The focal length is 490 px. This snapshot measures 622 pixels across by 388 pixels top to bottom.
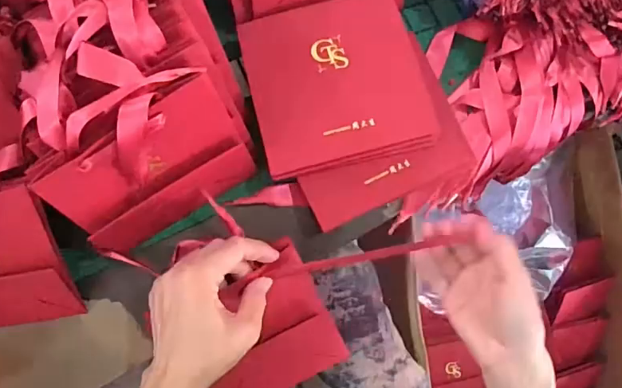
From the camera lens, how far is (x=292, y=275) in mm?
401

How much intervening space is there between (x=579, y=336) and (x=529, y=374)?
53.4 centimetres

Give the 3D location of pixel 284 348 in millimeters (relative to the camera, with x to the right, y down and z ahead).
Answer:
(-25, 140, 434)

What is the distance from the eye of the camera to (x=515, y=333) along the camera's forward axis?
0.329 meters

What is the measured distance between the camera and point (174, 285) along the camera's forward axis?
329 mm

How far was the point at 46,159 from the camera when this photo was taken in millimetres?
294

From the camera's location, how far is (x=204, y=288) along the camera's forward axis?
12.95 inches

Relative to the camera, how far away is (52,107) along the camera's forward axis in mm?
283

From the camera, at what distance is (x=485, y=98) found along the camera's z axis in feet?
1.384

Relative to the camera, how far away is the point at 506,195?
2.339ft

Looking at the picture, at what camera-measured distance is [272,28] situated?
40.6cm

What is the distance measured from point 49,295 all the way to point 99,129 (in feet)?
0.579

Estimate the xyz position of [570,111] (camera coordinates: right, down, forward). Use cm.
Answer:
(25.9, -8.9, 44.4)

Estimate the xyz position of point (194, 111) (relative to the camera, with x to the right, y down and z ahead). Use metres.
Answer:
(-0.077, -0.056, 0.320)
